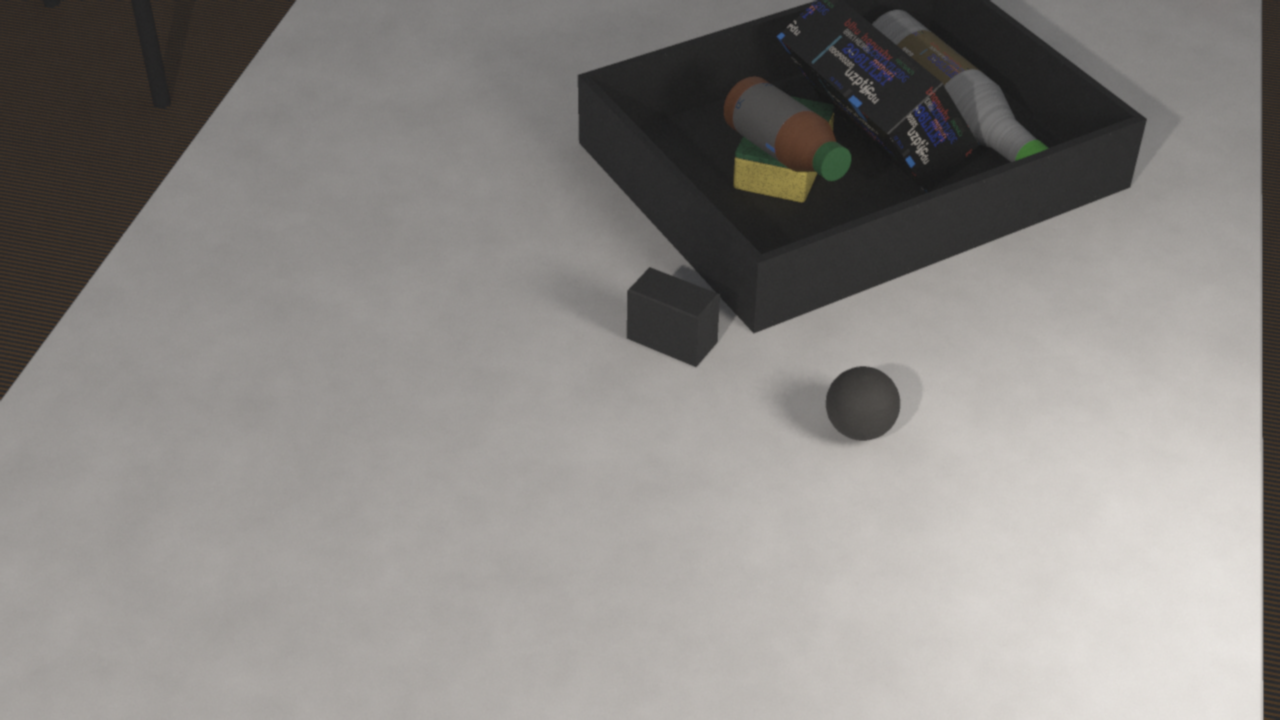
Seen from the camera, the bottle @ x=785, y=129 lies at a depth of 1.50m.
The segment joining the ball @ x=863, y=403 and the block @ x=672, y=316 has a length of 0.17m.
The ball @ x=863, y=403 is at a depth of 1.33m.
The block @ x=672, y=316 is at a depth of 1.41m.
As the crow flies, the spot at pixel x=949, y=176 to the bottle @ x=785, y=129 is 0.19m.
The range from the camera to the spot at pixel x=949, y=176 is 1.61m.
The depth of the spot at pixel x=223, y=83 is 2.86m.
